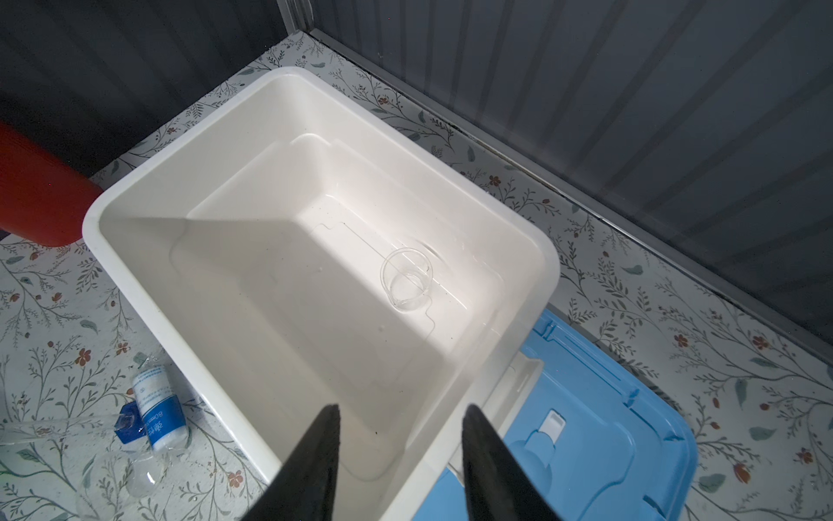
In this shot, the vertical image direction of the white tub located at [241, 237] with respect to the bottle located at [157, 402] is up.
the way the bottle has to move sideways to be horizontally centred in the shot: right.
